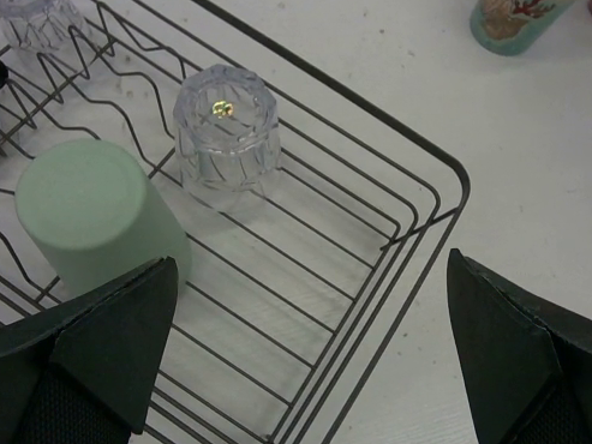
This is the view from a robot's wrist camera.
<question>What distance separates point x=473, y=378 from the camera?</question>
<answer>4.7 inches</answer>
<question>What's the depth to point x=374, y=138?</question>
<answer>17.1 inches</answer>
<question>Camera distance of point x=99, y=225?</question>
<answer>9.0 inches</answer>
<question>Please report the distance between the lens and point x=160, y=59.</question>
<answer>17.2 inches</answer>
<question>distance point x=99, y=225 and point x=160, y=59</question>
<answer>10.2 inches</answer>
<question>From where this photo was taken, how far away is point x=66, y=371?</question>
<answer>3.6 inches</answer>
